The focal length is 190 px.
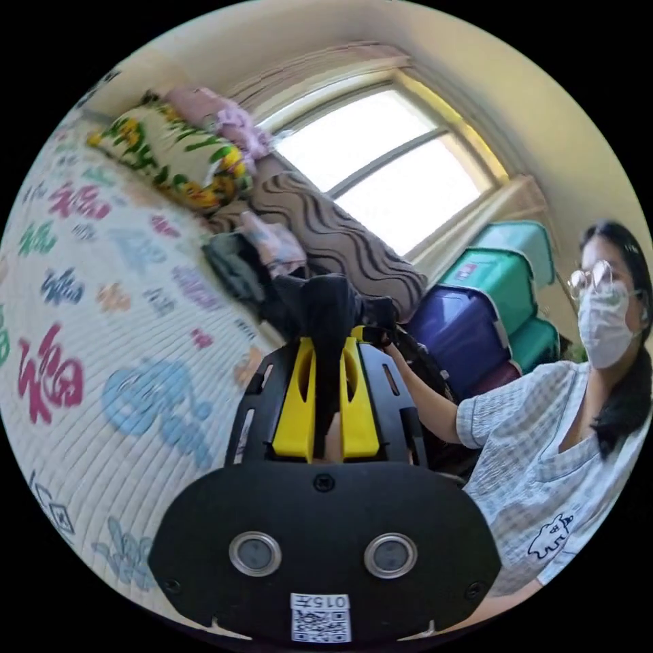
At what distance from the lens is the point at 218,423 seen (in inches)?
9.81

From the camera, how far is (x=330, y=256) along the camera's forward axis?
82.9cm

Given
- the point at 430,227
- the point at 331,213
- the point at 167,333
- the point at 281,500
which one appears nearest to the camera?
the point at 281,500

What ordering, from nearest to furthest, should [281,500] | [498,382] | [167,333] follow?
[281,500]
[167,333]
[498,382]

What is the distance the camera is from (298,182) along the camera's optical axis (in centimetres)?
78.6

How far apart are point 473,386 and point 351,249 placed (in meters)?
0.821

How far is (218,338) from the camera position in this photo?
14.79 inches

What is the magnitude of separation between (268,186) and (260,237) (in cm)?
48.0

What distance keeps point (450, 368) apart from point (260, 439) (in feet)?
2.674

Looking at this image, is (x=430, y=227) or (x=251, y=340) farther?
(x=430, y=227)

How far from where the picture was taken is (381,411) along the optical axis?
0.240 feet

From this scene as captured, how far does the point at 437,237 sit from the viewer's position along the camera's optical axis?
1.116 metres

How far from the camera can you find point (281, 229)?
0.687 meters

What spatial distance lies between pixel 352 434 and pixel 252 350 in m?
0.442

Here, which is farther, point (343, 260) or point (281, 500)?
point (343, 260)

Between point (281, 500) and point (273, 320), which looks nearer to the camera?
point (281, 500)

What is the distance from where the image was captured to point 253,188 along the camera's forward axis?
784mm

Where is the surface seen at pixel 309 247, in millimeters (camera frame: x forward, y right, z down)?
(817, -92, -392)

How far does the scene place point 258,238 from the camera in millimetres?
556

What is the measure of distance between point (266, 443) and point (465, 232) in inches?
60.58

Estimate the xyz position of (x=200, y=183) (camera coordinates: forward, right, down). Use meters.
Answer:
(0.518, -0.523, -0.607)

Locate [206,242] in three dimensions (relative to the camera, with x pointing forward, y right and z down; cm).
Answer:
(60.4, -47.9, -35.3)

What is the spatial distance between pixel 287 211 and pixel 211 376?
80.9 cm
